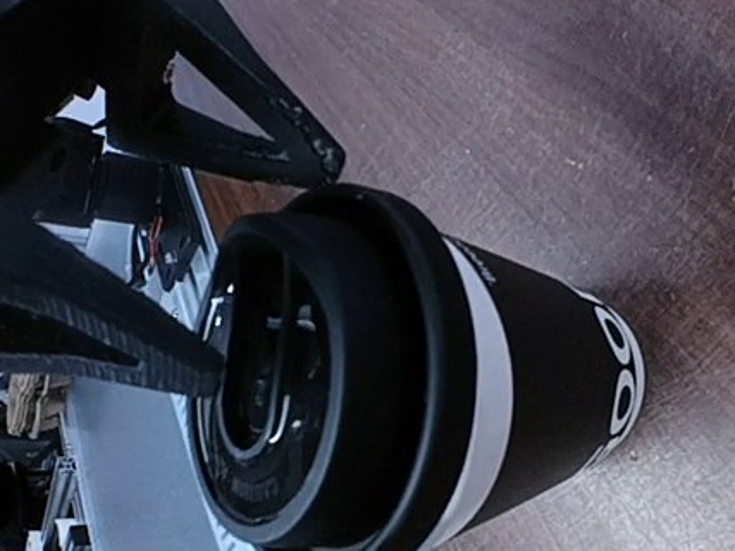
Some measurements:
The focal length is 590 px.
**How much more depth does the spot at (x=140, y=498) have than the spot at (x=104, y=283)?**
Approximately 41.9 cm

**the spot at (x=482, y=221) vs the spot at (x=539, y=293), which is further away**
The spot at (x=482, y=221)

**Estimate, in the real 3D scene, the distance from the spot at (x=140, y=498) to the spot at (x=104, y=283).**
Approximately 50.3 cm

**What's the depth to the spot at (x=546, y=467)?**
Approximately 12.6 cm

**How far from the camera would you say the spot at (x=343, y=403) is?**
Approximately 9.2 cm

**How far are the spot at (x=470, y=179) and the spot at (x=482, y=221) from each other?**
Approximately 2.0 cm

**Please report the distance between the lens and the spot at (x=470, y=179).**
Approximately 24.7 cm

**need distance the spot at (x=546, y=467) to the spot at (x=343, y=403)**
Approximately 6.1 cm

